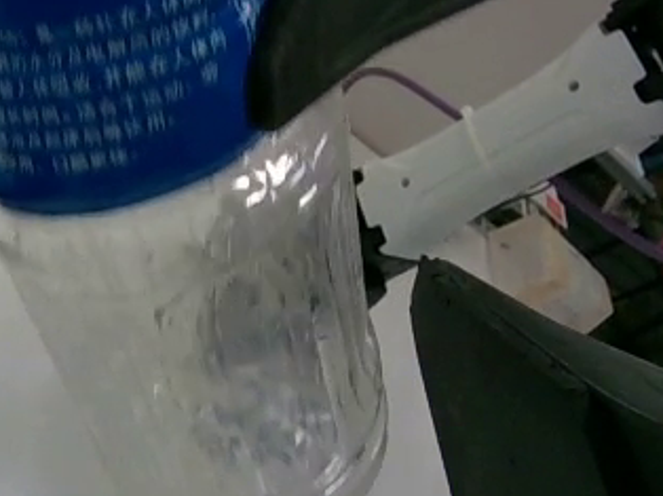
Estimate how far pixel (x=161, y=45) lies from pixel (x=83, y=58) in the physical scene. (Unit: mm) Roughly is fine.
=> 10 millimeters.
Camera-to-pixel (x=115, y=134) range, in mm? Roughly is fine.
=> 105 millimeters.
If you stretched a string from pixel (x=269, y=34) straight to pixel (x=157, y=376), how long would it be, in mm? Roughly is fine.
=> 66 millimeters.
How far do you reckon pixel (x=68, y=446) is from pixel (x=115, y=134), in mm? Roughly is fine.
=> 451 millimeters.
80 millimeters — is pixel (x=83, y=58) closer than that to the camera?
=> No.
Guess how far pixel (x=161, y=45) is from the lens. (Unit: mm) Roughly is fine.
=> 100 millimeters.
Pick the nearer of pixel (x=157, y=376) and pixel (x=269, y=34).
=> Pixel (x=269, y=34).
